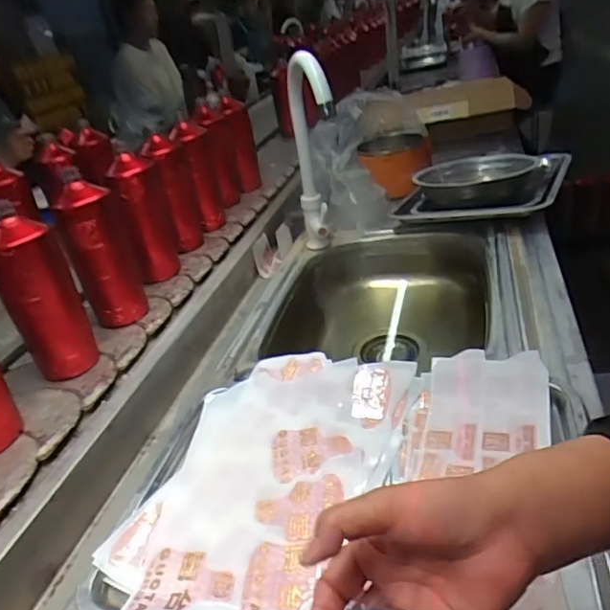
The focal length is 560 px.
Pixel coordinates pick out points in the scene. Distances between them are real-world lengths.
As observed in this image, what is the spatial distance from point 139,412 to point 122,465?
0.200ft

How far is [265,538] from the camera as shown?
17.44 inches

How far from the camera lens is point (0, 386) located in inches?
23.02

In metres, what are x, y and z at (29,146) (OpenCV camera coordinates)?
(-0.826, -0.473, 1.682)

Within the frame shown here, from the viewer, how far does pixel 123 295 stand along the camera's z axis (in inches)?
30.72

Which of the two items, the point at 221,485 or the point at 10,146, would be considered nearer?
the point at 221,485

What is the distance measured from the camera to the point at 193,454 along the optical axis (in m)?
0.542

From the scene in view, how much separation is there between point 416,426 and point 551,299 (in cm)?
27.5

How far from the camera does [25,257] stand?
615 millimetres

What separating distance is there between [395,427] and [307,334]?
531 millimetres

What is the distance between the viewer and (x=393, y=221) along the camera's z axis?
95.2 cm

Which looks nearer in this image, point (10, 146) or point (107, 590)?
point (107, 590)

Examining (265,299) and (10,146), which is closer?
(265,299)

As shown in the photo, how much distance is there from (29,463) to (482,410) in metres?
0.445

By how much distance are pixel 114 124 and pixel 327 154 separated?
1503 millimetres

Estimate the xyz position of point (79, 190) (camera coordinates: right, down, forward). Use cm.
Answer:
(-29.1, -14.9, 72.6)

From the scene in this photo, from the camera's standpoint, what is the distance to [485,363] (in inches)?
21.70

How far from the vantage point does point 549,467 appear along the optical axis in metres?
0.301

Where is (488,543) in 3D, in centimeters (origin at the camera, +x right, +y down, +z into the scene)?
(9.5, 12.3, 28.4)

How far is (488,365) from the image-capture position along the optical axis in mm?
550

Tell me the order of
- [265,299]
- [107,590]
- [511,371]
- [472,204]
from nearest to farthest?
[107,590] → [511,371] → [265,299] → [472,204]

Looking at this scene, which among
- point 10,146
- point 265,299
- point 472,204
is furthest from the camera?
point 10,146

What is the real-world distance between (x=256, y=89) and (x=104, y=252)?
2.022 metres
